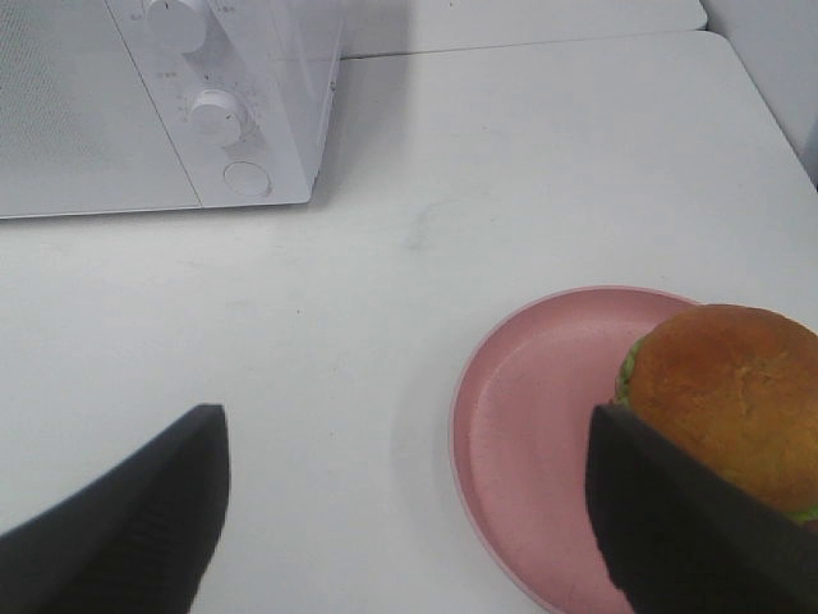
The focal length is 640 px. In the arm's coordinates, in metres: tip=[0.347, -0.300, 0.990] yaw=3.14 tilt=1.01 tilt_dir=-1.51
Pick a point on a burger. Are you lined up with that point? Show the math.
Burger: at (729, 397)
Spot straight below the gripper: below the image
Gap right in the image: about 0.133 m
Gap up in the image: about 0.084 m
Image right, in the arm's axes = (cos(yaw), sin(yaw)) = (cos(3.14), sin(3.14)) = (-1.000, 0.002)
Image up, in the arm's axes = (-sin(yaw), cos(yaw)) = (-0.002, -1.000)
Move = gap right * image right + gap up * image up = 0.133 * (-1.000, 0.002) + 0.084 * (-0.002, -1.000) = (-0.133, -0.084) m
Goal = tip + move = (0.347, -0.300) + (-0.133, -0.084) = (0.214, -0.384) m
Length of the move = sqrt((-0.133)^2 + (-0.084)^2) = 0.157 m
Lined up (within 0.02 m)? 0.157 >= 0.02, so no
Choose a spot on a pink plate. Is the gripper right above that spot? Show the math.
Pink plate: at (537, 422)
Spot straight below the gripper: below the image
Gap right in the image: about 0.059 m
Gap up in the image: about 0.118 m
Image right, in the arm's axes = (cos(yaw), sin(yaw)) = (cos(3.14), sin(3.14)) = (-1.000, 0.002)
Image up, in the arm's axes = (-sin(yaw), cos(yaw)) = (-0.002, -1.000)
Move = gap right * image right + gap up * image up = 0.059 * (-1.000, 0.002) + 0.118 * (-0.002, -1.000) = (-0.059, -0.118) m
Goal = tip + move = (0.347, -0.300) + (-0.059, -0.118) = (0.288, -0.418) m
Length of the move = sqrt((-0.059)^2 + (-0.118)^2) = 0.132 m
Lined up (within 0.02 m)? 0.132 >= 0.02, so no
